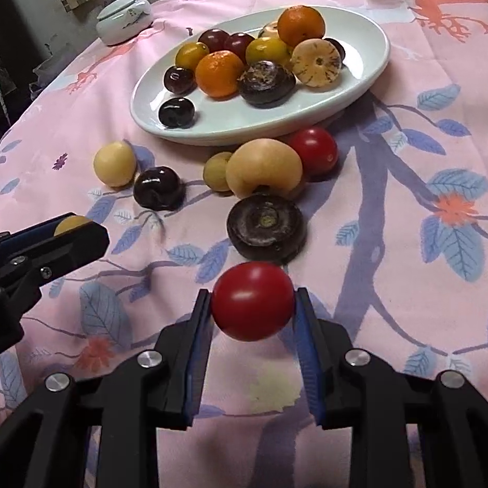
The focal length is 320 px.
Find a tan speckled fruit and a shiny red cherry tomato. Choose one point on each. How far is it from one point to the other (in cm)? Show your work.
Tan speckled fruit: pixel (269, 163), depth ≈ 17.3 cm
Shiny red cherry tomato: pixel (252, 303), depth ≈ 10.5 cm
Offset in the image plane ≈ 6.0 cm
Depth offset = 17.3 - 10.5 = 6.8 cm
Distance = √(offset in the image plane² + depth offset²) = √(6.0² + 6.8²) = 9.1 cm
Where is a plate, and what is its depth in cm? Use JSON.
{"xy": [231, 118], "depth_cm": 26.0}
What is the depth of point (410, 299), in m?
0.140
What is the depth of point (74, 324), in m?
0.184
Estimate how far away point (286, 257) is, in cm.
17.6
